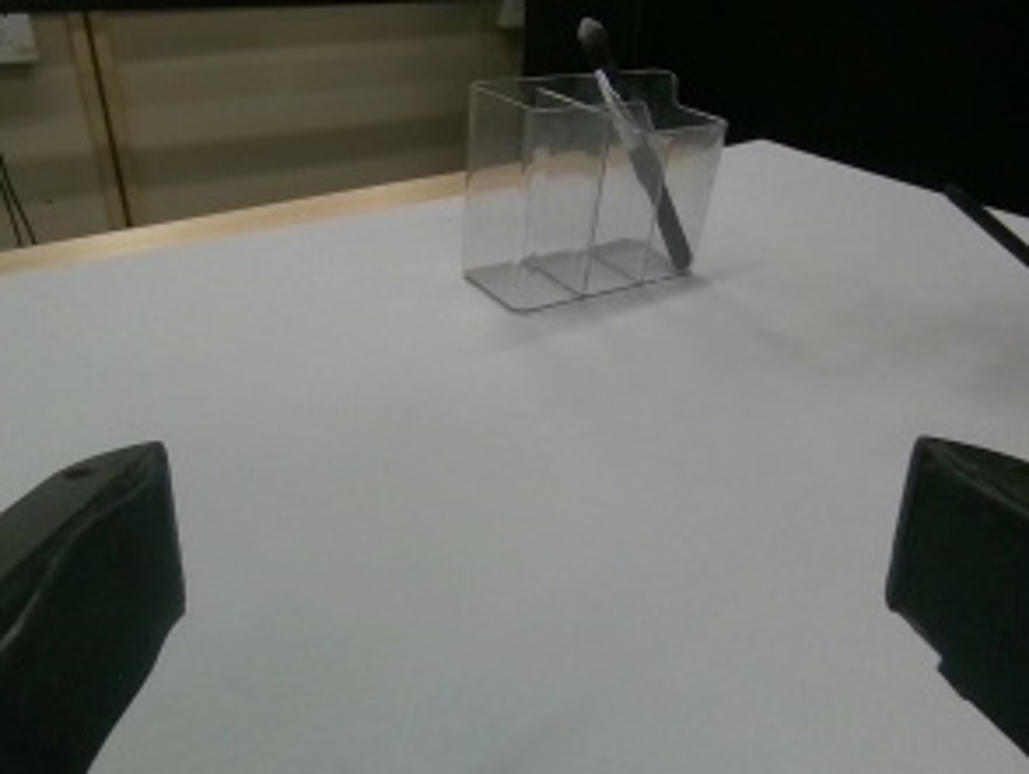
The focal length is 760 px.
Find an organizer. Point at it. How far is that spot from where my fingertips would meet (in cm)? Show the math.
Where the fingertips would meet: at (524, 471), depth ~ 11.4 cm
Organizer: at (589, 183), depth ~ 36.4 cm
Ahead = object depth - fingertip depth = 36.4 - 11.4 = 25.0 cm
Right of the fingertips ~ 5.3 cm
Down from the fingertips ~ -12.1 cm
Distance = sqrt(ahead**2 + right**2 + down**2) = sqrt(25.0**2 + 5.3**2 + (-12.1)**2) = 28.3 cm
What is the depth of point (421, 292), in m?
0.405
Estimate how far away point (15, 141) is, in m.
1.278
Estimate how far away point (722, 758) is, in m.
0.192
